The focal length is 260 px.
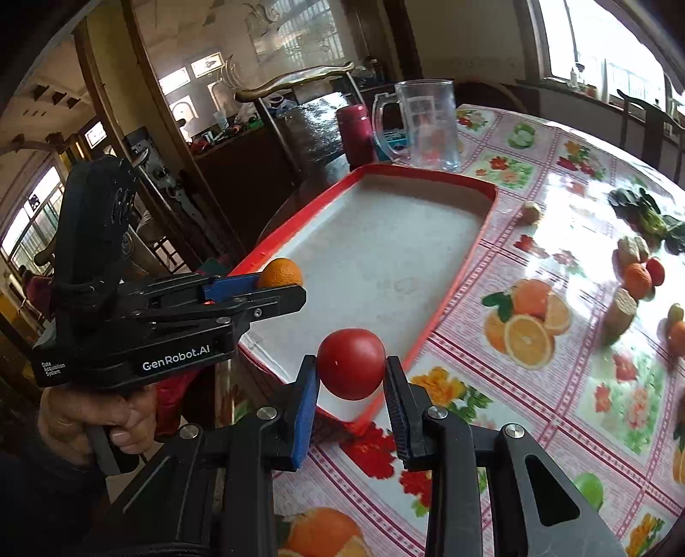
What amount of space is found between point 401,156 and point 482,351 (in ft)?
1.016

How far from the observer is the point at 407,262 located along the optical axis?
254mm

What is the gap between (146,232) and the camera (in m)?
1.400

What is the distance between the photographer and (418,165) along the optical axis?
34.9 cm

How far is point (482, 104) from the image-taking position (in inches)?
46.72

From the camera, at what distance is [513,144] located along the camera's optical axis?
13.61 inches

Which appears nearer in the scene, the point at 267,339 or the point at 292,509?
the point at 292,509

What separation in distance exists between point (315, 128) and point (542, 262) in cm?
68.4

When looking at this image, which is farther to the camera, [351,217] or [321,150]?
[321,150]

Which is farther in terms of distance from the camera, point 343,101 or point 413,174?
point 343,101

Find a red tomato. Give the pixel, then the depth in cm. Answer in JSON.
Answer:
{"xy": [351, 363], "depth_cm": 10.7}

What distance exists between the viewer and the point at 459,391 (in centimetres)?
16.3

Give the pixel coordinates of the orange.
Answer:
(280,273)

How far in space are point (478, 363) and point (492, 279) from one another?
86 mm

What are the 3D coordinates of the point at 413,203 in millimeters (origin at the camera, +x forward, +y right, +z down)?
(316, 82, -116)

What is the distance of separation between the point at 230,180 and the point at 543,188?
1143 millimetres

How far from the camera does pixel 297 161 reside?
0.699 meters

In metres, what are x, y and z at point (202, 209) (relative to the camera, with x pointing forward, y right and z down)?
(1.033, -0.675, -0.391)

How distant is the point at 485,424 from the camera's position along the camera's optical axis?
14.2 cm
